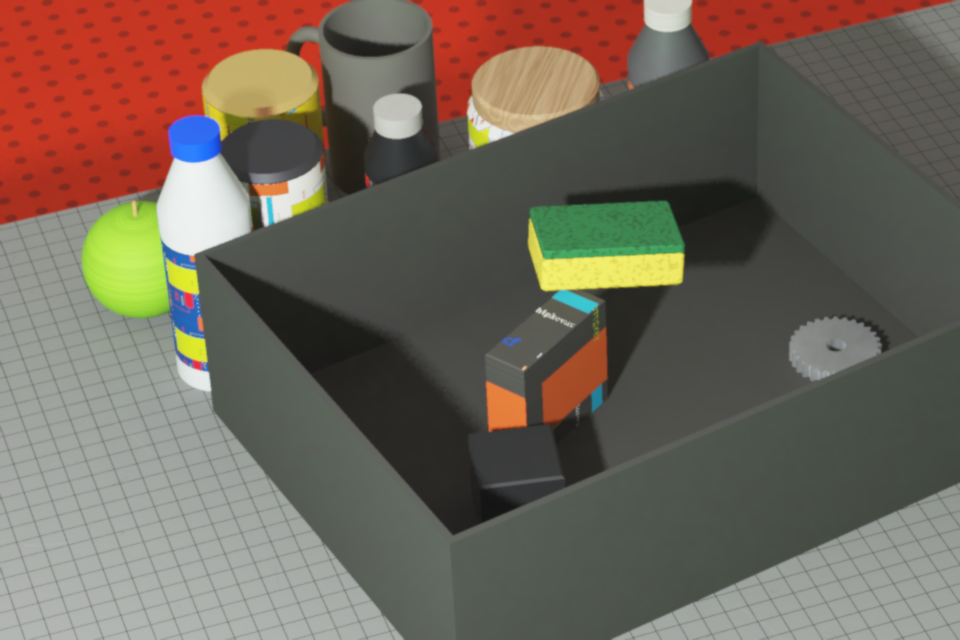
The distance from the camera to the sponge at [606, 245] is 6 ft.
